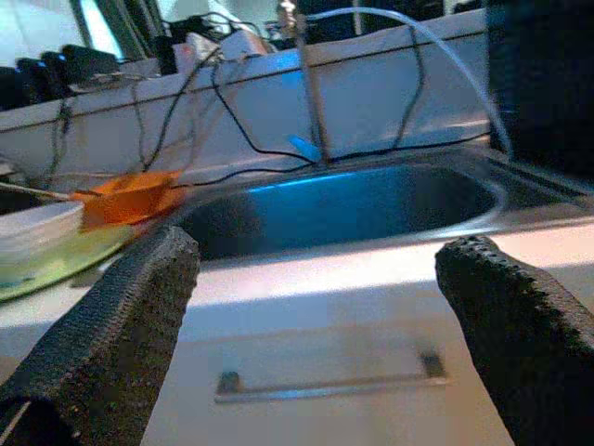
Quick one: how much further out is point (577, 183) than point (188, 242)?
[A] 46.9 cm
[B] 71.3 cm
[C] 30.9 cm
[C] 30.9 cm
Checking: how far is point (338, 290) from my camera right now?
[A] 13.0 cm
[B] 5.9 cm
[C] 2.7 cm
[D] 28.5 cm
[D] 28.5 cm
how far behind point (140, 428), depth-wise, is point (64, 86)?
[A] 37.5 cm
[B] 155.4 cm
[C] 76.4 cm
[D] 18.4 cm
[C] 76.4 cm
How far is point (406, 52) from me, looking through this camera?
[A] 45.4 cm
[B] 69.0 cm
[B] 69.0 cm
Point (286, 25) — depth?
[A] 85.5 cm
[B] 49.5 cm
[B] 49.5 cm
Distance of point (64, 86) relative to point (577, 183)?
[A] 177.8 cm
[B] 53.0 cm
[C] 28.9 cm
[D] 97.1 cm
[D] 97.1 cm
